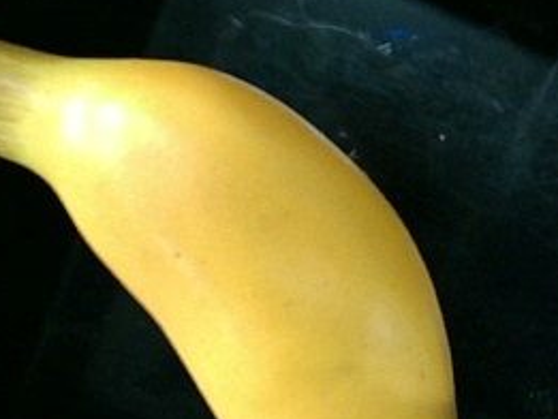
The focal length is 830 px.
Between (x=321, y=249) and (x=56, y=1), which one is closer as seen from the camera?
(x=321, y=249)

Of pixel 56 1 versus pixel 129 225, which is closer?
pixel 129 225

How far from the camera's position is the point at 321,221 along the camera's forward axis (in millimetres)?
123

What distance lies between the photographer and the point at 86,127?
12.9cm

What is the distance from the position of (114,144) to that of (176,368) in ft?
0.511

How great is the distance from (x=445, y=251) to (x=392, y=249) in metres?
0.125

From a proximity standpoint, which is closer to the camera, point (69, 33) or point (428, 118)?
point (69, 33)

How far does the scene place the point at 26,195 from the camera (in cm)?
22.3

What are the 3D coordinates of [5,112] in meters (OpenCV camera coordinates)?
(-0.041, -0.015, 0.135)

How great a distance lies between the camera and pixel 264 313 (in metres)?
0.121

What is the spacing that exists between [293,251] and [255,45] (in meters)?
0.131

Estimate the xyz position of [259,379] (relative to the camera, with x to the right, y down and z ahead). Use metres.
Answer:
(-0.002, 0.024, 0.123)

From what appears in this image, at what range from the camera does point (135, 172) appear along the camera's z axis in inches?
4.90

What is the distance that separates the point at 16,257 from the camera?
0.234 m

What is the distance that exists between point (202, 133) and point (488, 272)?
146 millimetres

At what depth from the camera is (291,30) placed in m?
0.237

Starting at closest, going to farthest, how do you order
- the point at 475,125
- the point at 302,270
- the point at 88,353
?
the point at 302,270 → the point at 475,125 → the point at 88,353

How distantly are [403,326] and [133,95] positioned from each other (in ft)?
0.172

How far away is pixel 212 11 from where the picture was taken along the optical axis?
240 millimetres

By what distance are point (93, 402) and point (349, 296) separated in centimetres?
17.7

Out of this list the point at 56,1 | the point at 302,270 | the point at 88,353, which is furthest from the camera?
the point at 88,353

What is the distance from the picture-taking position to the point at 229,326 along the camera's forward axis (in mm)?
123

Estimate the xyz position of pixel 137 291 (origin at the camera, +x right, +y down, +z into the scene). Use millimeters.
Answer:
(-21, 12, 132)
